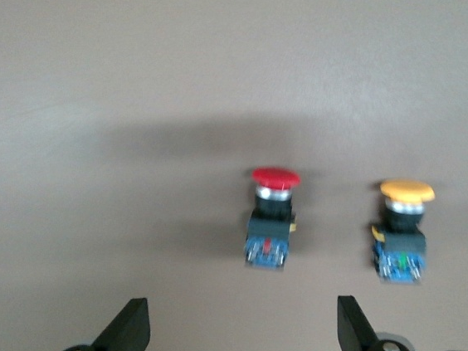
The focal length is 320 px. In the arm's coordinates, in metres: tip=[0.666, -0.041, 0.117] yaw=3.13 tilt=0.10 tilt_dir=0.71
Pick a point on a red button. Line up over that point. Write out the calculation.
Red button: pixel (270, 218)
Spot straight below the gripper: (257, 241)
Error right in the picture ≈ 0.011 m
Error up in the picture ≈ 0.017 m
Picture right, in the arm's axes = (cos(yaw), sin(yaw)) = (cos(3.13), sin(3.13)) = (-1.000, 0.012)
Picture up, in the arm's axes = (-sin(yaw), cos(yaw)) = (-0.012, -1.000)
Move = error right × picture right + error up × picture up = 0.011 × (-1.000, 0.012) + 0.017 × (-0.012, -1.000) = (-0.011, -0.017) m
Goal = tip + move = (0.666, -0.041) + (-0.011, -0.017) = (0.655, -0.058) m
Distance to move = √((-0.011)² + (-0.017)²) = 0.02025 m
Lined up already (within 0.02 m)? 0.02025 ≥ 0.02, so no
